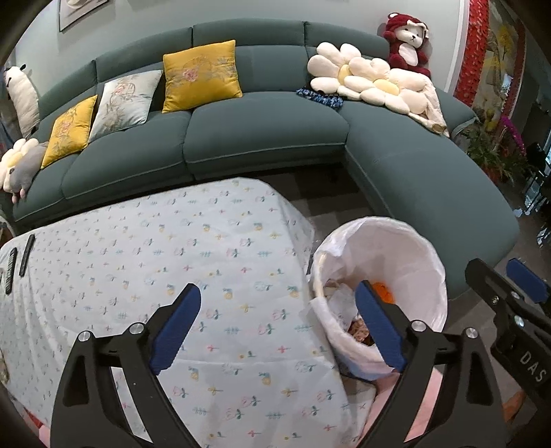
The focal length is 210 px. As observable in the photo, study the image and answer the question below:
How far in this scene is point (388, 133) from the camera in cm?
74.8

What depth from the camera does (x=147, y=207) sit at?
0.419 m

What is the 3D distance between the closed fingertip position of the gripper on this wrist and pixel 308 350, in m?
0.188

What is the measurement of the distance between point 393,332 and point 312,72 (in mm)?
1392

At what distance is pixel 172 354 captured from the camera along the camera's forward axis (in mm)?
73

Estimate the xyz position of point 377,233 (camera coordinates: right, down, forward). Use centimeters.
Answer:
(19.6, 1.9, 37.9)

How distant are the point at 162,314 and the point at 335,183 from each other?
3.852 feet

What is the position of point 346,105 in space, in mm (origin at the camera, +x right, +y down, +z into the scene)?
(371, -622, 945)

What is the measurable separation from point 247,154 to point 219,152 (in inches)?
4.36

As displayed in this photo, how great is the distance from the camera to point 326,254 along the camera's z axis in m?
0.319

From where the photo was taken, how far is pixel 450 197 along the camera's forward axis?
0.528 metres

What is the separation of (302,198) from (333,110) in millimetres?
479

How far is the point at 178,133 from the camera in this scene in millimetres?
767

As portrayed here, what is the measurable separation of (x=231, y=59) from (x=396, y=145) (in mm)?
946

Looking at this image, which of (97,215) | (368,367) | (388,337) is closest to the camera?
(388,337)

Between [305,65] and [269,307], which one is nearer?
[269,307]

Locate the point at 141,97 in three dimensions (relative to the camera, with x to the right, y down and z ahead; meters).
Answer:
(-0.703, -0.659, 0.797)

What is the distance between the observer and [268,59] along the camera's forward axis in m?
0.998

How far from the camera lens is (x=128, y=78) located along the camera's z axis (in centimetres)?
76.8

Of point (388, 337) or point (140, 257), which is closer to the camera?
point (388, 337)

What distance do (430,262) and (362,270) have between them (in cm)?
17.5

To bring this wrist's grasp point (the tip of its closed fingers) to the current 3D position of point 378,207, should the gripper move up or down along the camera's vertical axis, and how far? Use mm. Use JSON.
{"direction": "up", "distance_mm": 91}

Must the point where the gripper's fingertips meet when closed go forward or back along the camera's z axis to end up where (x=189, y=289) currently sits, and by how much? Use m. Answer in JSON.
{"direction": "back", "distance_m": 0.026}

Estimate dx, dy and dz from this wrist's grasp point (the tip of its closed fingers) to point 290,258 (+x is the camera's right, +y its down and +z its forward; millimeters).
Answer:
(24, 22, 216)

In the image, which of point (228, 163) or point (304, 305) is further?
point (228, 163)

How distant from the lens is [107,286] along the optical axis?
0.293 meters

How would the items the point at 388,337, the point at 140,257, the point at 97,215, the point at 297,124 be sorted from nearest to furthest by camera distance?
the point at 388,337, the point at 140,257, the point at 97,215, the point at 297,124
